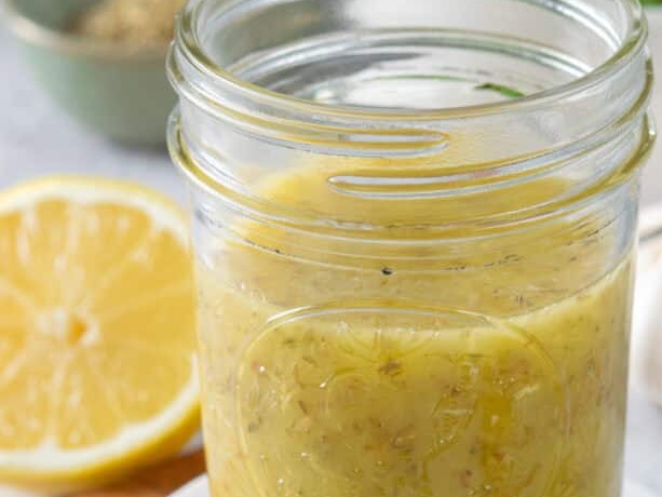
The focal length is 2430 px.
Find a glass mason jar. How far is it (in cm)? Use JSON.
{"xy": [414, 291], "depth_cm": 34.9}
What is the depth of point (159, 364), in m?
0.478
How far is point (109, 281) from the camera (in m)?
0.486
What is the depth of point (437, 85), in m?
0.406
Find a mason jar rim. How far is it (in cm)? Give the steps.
Pixel: (296, 107)
Endpoints: (171, 46), (643, 11)
Apparent size = sqrt((643 - 171)^2 + (46 - 11)^2) = 473 px
Actual size: about 7.0 cm
Depth = focal length * actual size / apparent size = 2430 * 7.0 / 473 = 36.0 cm
